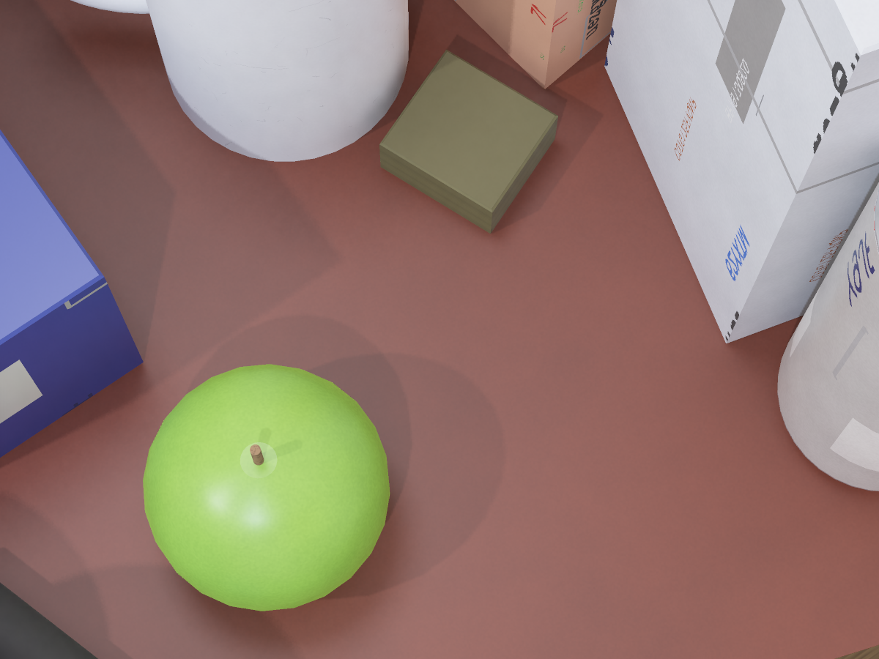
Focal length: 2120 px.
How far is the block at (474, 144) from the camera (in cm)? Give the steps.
Actual span: about 3.7 cm
Edge pixels: (408, 104), (528, 177)
Apparent span = sqrt((528 - 408)^2 + (177 - 104)^2) = 140 px
Distance = focal length * actual span / apparent span = 2120 * 3.7 / 140 = 56.0 cm
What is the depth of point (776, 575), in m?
0.539
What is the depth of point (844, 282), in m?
0.460
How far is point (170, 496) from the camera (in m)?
0.497
